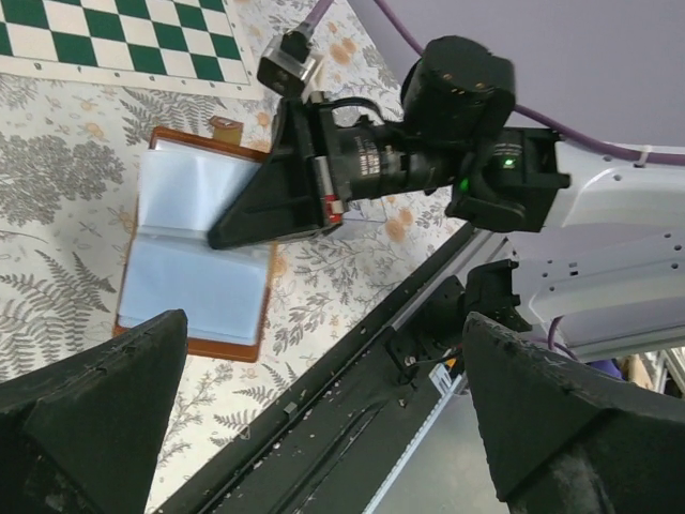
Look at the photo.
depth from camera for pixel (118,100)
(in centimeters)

46.7

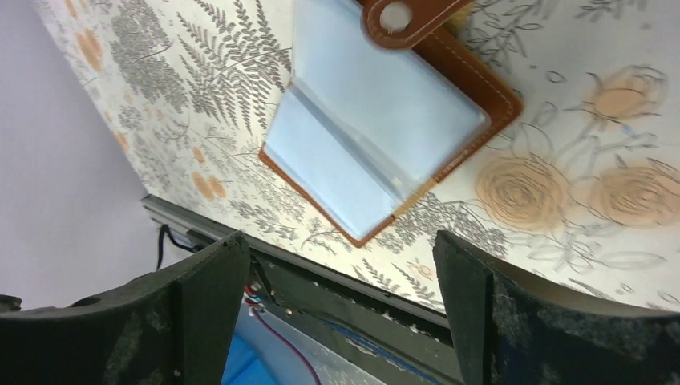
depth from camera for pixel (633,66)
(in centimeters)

10.8

